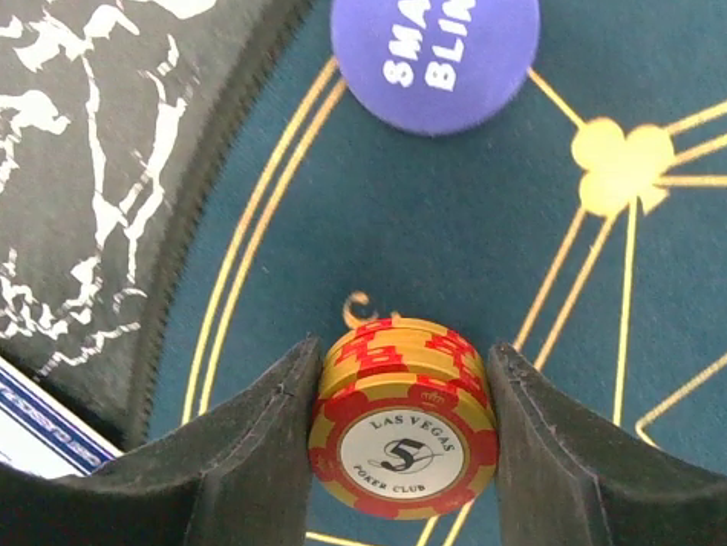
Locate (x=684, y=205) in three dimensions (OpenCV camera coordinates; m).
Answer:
(0.076, -0.016, 0.137)

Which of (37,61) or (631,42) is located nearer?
(631,42)

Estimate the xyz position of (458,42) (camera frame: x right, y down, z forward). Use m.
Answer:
(0.022, -0.053, 0.136)

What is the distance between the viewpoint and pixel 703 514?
4.2cm

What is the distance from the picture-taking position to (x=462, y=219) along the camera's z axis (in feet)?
0.492

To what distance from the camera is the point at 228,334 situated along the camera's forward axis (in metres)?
0.174

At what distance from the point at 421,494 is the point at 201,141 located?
0.349ft

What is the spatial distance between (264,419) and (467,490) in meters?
0.057

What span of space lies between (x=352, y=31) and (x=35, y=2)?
9.1 cm

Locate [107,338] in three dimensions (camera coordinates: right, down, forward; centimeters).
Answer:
(-7.8, 2.0, 19.0)

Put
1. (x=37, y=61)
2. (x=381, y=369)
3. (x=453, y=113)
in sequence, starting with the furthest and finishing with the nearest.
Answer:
(x=37, y=61)
(x=453, y=113)
(x=381, y=369)

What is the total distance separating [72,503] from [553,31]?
0.432 ft

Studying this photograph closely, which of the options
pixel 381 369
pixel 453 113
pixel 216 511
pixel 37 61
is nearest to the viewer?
pixel 216 511

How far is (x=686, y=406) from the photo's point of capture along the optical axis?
0.148 metres

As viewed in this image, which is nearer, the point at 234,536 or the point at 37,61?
the point at 234,536

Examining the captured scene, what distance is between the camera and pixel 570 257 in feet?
0.479

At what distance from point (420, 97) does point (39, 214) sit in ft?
0.393

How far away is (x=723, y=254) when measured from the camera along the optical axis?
0.450 feet

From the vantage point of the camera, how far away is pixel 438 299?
6.17 inches

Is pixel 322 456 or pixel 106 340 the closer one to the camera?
pixel 322 456

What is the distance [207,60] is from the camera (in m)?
0.160

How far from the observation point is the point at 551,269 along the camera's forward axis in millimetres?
148

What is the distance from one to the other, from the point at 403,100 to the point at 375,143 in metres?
0.013
